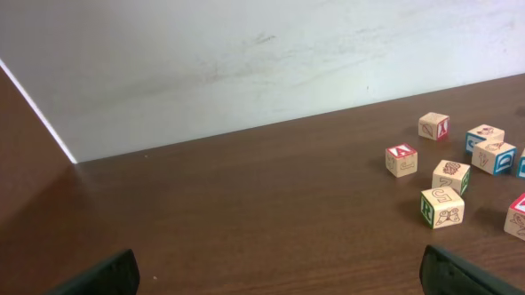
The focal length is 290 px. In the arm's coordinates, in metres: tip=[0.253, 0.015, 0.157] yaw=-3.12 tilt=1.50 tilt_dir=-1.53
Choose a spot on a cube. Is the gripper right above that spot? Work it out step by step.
Cube: pixel (441, 200)
Where the gripper would land: below the picture
Error right in the picture ≈ 0.138 m
Error up in the picture ≈ 0.168 m
Picture right, in the arm's axes = (cos(yaw), sin(yaw)) = (cos(-3.12), sin(-3.12)) = (-1.000, -0.022)
Picture up, in the arm's axes = (-sin(yaw), cos(yaw)) = (0.022, -1.000)
Move = error right × picture right + error up × picture up = 0.138 × (-1.000, -0.022) + 0.168 × (0.022, -1.000) = (-0.134, -0.171) m
New position = tip + move = (0.253, 0.015) + (-0.134, -0.171) = (0.119, -0.156) m
Length of the move = √((-0.134)² + (-0.171)²) = 0.217 m
Lined up (within 0.02 m)? 0.217 ≥ 0.02, so no
